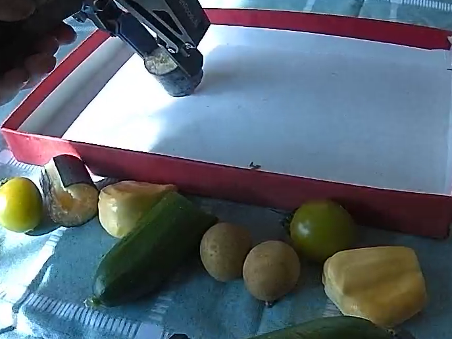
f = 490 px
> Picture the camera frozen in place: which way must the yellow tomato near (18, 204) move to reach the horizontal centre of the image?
Right.
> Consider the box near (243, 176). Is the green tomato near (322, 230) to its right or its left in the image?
Right.
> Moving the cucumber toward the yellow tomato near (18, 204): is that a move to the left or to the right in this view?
Left.
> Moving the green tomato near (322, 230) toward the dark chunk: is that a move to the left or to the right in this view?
Left.
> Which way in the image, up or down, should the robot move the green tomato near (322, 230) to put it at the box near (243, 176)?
Up.
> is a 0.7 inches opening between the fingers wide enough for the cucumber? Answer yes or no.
No.
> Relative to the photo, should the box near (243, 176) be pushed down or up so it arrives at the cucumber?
Down.
